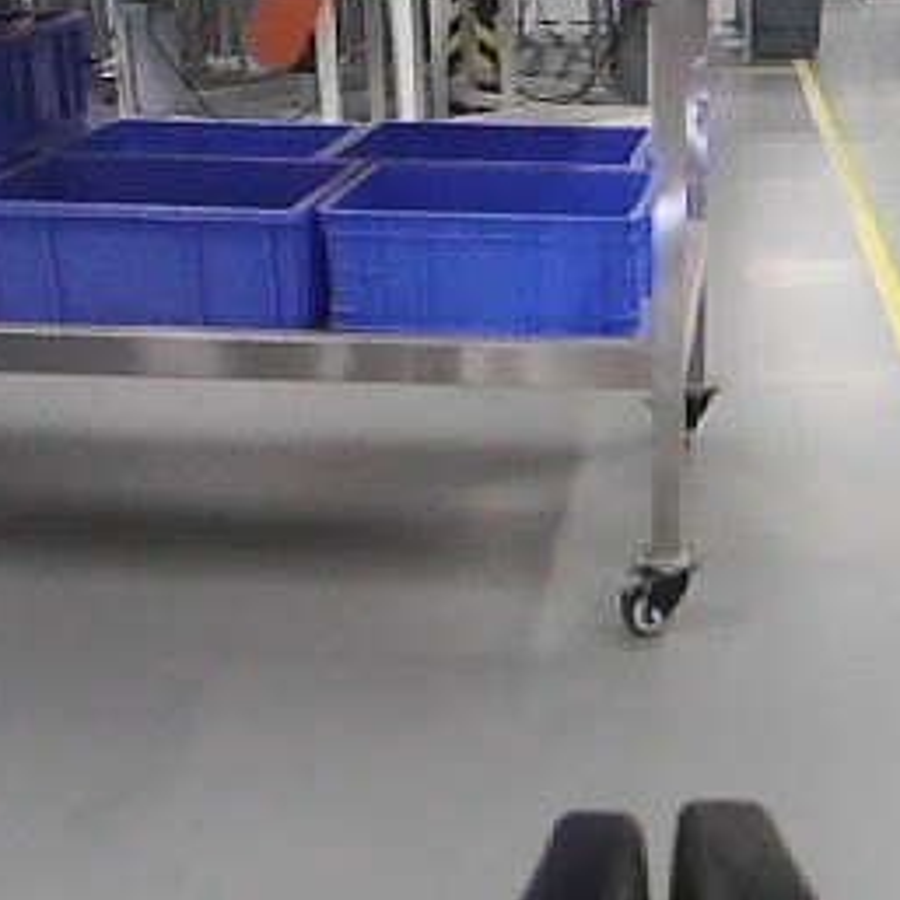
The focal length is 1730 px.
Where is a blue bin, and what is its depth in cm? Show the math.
Pixel: (446, 250)
Edge pixels: (330, 250), (653, 250)
Size in pixels = 653 − 330 = 323 px
Physical size ≈ 39.0 cm
Depth = focal length × physical size ÷ size in pixels = 1730 × 39.0 ÷ 323 = 208.9 cm
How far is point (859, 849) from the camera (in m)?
1.83
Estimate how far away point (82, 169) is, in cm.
236.5
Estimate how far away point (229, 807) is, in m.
1.88
